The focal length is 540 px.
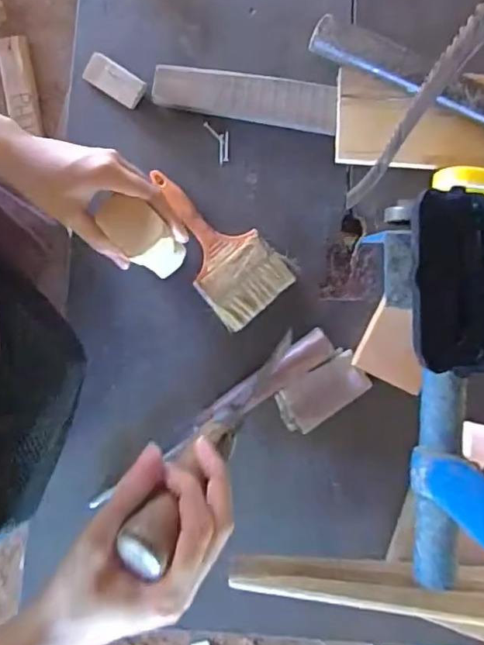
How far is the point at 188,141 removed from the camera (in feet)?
1.917

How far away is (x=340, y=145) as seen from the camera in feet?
1.849

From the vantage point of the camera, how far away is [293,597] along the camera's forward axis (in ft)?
1.917

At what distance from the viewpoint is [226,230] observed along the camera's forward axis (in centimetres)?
59.6

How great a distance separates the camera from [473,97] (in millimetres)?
531

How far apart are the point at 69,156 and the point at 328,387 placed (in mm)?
351

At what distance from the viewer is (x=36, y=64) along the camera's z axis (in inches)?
49.14

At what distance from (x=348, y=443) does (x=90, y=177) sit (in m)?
0.405

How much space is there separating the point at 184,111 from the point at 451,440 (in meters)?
0.419

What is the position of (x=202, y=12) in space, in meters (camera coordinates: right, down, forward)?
(-0.047, -0.371, 0.572)

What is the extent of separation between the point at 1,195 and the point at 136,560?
0.311 meters

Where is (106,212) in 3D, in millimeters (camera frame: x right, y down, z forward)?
(-109, -94, 414)

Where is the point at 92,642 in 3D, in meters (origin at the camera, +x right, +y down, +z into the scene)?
(-0.087, 0.173, 0.349)

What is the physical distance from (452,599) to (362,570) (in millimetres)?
82

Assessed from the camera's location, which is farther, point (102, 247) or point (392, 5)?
point (392, 5)

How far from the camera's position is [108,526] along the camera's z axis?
33.6cm

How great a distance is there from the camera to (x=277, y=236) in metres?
0.602

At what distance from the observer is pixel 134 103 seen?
56.5cm

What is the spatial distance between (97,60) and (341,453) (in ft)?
1.677
